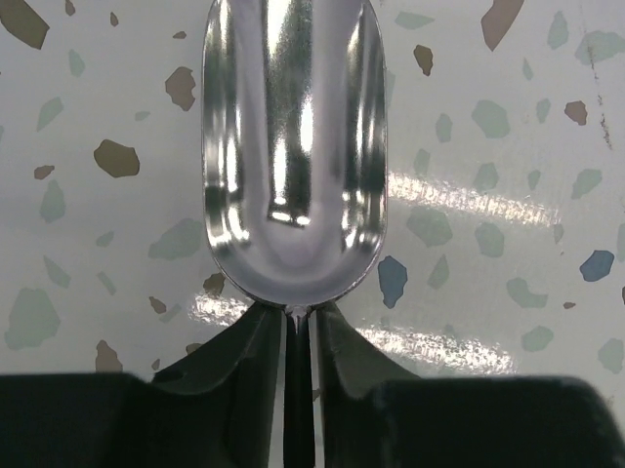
ok so point (220, 320) and point (250, 45), which one is further away from the camera in this shot
Tell me briefly.
Looks like point (220, 320).

ok so point (508, 66) and point (352, 178), which one is further away from the camera in this shot
Tell me briefly.
Looks like point (508, 66).

How far does point (261, 252) sit from point (220, 320)? Measure in m. Tell me briefly.
Just about 0.051 m.

